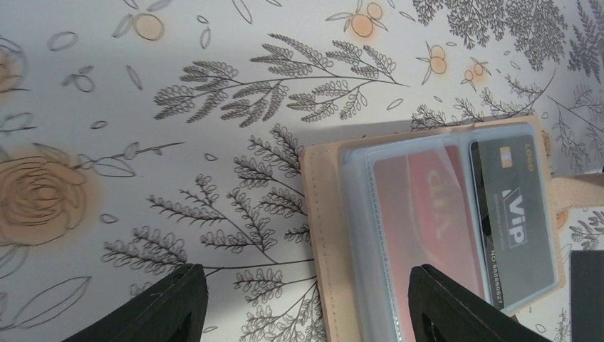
Where along the depth axis is the surface at (414, 67), counting from the camera? A rough figure will do.
=> 151 mm
which is deeper the surface at (365, 140) or the surface at (109, 114)
=> the surface at (365, 140)
Which lies at a shorter distance from the camera: the surface at (107, 153) or the surface at (468, 249)?
=> the surface at (107, 153)
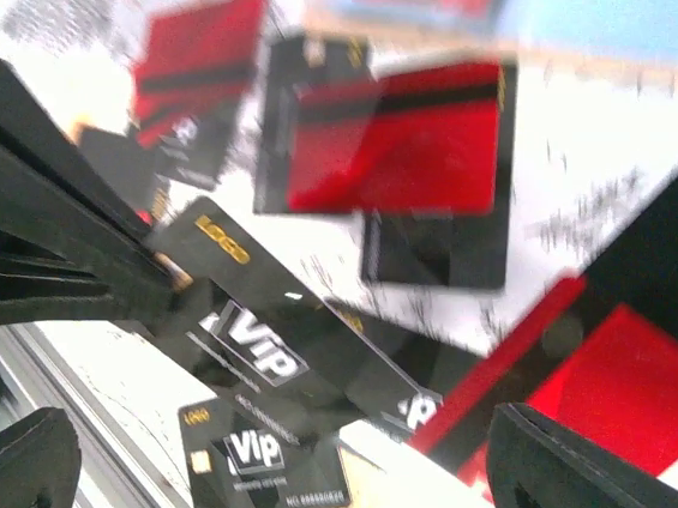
Where along the depth axis is the surface at (346, 382), counting from the camera? A rough figure will do.
=> 134 mm
which is deeper the surface at (581, 479) or the surface at (521, 266)
=> the surface at (521, 266)
Which lies at a shorter distance from the camera: the surface at (191, 309) or the surface at (549, 171)?
=> the surface at (191, 309)
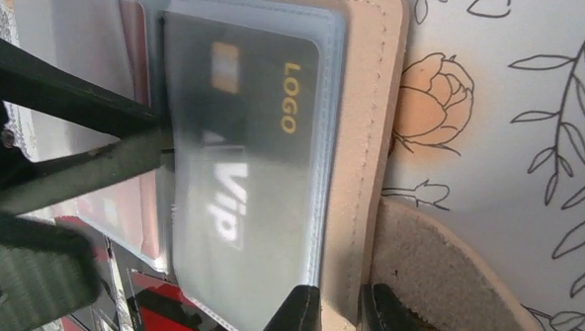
Where along the depth axis is the surface at (516, 306), counting from the camera? A rough figure will do.
=> 71 mm
which is deeper the surface at (444, 81) or the surface at (265, 26)
=> the surface at (265, 26)
Which lies at a shorter distance from the camera: the surface at (537, 166) or the surface at (225, 4)?
=> the surface at (537, 166)
